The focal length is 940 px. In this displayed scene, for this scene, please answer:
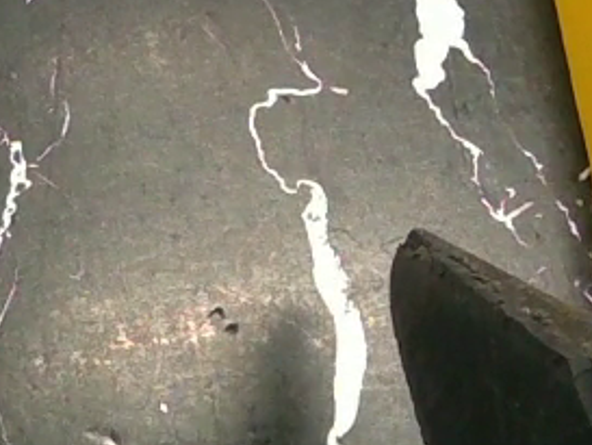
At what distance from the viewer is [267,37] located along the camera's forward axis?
19.4cm

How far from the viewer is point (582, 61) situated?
0.676ft

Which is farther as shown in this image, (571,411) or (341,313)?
(341,313)

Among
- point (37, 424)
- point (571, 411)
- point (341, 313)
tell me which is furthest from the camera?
point (341, 313)

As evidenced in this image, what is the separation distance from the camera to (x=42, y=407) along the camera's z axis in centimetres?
16.5

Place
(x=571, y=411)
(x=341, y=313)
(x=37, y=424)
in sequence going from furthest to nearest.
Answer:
(x=341, y=313) → (x=37, y=424) → (x=571, y=411)

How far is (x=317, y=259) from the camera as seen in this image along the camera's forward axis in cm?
18.6

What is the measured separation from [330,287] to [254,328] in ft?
0.056

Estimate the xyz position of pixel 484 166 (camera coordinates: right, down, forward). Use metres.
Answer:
(0.037, -0.012, 0.200)

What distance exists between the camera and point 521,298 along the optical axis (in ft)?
0.391

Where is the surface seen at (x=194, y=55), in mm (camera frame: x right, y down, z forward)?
(-21, -34, 189)

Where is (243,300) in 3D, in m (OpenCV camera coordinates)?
(-0.010, 0.014, 0.180)

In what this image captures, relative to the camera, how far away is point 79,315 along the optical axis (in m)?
0.170

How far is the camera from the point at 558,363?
0.102 m

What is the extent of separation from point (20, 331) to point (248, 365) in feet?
0.138

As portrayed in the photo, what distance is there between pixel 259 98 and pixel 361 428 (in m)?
0.066

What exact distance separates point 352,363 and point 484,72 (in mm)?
69

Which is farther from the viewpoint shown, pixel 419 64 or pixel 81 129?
pixel 419 64

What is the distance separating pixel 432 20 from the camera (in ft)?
0.675

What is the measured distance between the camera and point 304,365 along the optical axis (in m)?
0.180

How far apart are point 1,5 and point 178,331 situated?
0.074m

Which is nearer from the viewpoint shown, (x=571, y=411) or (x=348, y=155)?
(x=571, y=411)
